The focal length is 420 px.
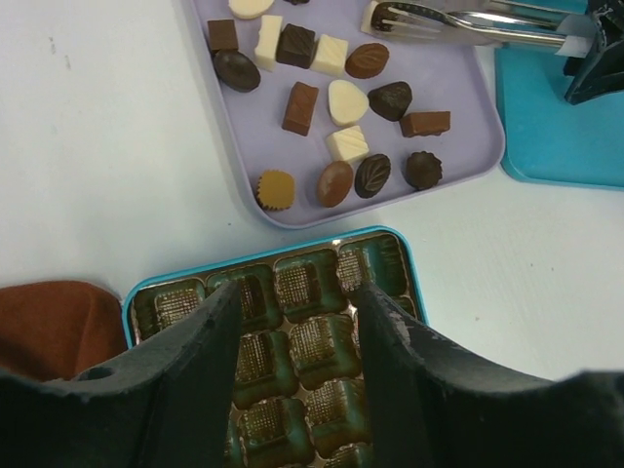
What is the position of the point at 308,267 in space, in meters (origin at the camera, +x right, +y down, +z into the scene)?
(-0.002, 0.022, 0.274)

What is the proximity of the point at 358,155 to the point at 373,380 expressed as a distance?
0.760 ft

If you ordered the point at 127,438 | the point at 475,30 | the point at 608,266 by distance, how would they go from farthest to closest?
the point at 608,266, the point at 475,30, the point at 127,438

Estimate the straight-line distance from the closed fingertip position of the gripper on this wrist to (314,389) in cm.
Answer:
14.2

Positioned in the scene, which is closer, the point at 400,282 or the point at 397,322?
the point at 397,322

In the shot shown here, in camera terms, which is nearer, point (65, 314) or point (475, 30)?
point (65, 314)

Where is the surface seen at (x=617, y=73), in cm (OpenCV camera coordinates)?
(23.1, -12.2, 32.1)

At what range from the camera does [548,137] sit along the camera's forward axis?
0.377 metres

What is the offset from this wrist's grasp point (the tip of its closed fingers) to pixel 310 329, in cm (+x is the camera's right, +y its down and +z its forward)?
(0.4, 4.2, 12.3)

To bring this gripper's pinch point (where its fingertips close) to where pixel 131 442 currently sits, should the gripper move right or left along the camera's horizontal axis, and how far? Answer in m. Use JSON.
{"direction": "left", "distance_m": 0.018}

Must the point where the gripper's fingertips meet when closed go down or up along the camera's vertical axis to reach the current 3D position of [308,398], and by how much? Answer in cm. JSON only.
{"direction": "down", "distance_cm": 8.5}

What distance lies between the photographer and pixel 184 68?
316mm

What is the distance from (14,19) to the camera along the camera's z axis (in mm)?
294

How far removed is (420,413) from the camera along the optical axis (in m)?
0.070

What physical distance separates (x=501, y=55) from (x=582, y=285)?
8.43 inches

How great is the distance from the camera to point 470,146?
1.181 feet

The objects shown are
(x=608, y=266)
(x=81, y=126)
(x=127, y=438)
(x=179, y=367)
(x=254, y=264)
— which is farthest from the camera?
(x=608, y=266)

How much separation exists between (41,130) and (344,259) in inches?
9.03

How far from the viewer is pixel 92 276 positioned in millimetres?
286

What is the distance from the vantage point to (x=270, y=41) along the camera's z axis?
1.026 ft

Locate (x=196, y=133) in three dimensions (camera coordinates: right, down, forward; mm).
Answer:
(-86, -75, 312)

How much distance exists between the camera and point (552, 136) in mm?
378

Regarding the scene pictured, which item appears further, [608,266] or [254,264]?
[608,266]

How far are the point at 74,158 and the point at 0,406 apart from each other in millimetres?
302

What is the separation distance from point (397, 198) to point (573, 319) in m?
0.191

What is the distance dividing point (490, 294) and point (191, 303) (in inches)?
9.44

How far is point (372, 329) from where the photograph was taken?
4.47 inches
